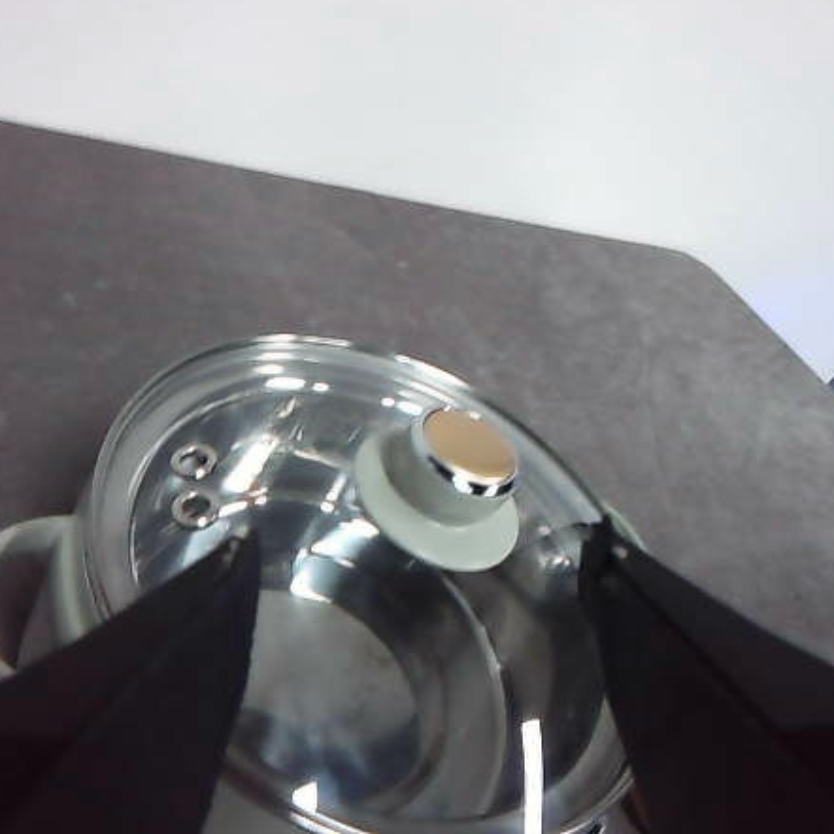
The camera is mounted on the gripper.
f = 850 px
To reach the lid at (x=351, y=570), the hand has to go left.
Moving straight along its axis, the tool tip reaches the level of the lid at (x=351, y=570) after 28.0 cm.
